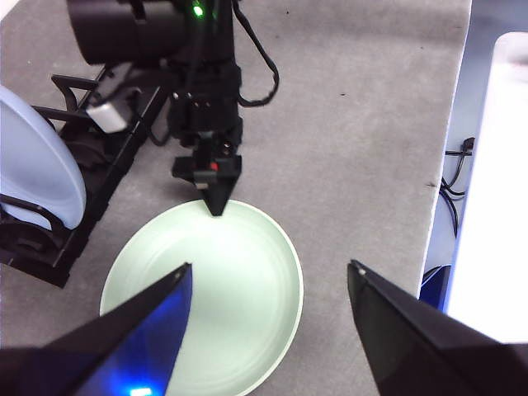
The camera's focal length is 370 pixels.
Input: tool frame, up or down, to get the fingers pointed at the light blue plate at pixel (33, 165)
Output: down
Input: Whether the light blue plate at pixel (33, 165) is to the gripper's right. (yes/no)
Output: no
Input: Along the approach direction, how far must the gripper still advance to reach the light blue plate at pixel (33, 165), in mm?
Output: 276 millimetres
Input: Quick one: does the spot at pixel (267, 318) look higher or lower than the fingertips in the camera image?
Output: lower
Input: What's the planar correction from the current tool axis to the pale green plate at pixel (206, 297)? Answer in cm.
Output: left 6.6 centimetres; down 15.9 centimetres
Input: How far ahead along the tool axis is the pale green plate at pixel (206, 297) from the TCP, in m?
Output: 0.211 metres
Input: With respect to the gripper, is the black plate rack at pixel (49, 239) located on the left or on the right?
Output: left
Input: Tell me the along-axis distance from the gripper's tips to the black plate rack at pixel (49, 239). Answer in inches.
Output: 10.5 inches
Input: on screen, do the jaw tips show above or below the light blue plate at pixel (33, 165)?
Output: below
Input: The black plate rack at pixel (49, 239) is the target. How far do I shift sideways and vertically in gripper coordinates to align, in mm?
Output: left 250 millimetres; down 121 millimetres
